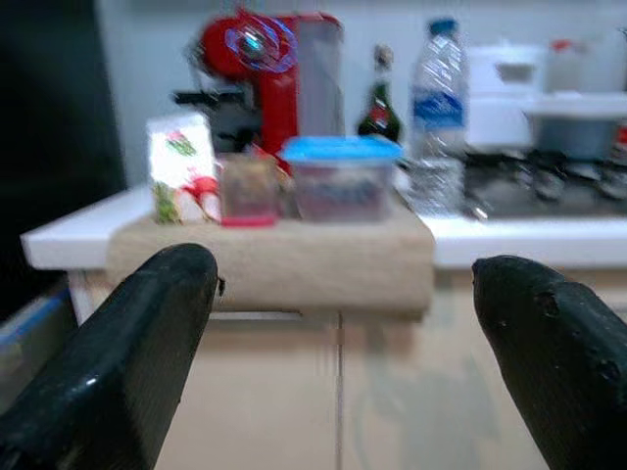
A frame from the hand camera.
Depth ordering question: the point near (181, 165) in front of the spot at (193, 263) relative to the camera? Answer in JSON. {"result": false}
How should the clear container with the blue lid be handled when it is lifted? It should be held by the sides of its body and kept level, rather than lifted by the lid alone.
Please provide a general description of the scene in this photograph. The photograph shows a slightly blurred kitchen counter above pale cabinets, with two black gripper fingers in the foreground. Several food containers and a packet rest on a beige covering draped over the counter's edge. A red appliance, bottles and a stove stand behind or beside them.
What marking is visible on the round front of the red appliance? Bluish-purple looping lines encircle the round front of the red appliance.
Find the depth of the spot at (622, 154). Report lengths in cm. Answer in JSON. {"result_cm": 70}
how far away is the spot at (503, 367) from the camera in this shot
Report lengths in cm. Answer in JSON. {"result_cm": 9}
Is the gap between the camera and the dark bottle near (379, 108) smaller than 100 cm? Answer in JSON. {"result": true}
